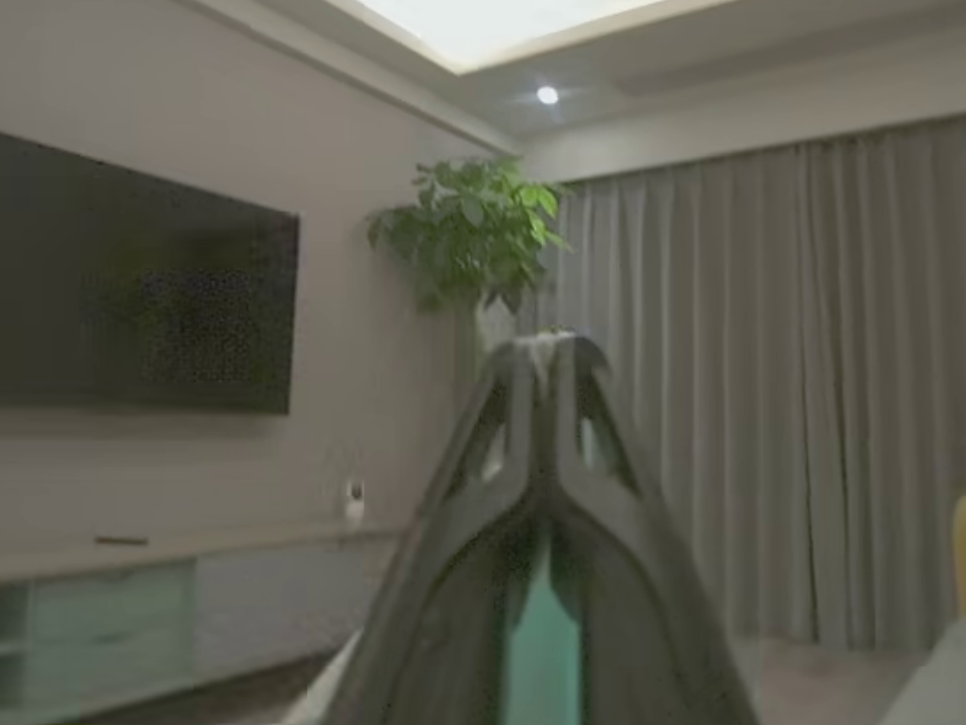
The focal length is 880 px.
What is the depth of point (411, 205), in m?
3.609
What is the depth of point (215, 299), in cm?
273.4
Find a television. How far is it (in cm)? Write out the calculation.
Location: (93, 269)
Edges: (82, 409), (115, 166)
Size in pixels = √((115 − 82)² + (409 − 166)²) = 245 px
Actual size ≈ 68.7 cm
Depth = focal length × actual size ÷ size in pixels = 880 × 68.7 ÷ 245 = 246.8 cm
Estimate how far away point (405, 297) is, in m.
3.601
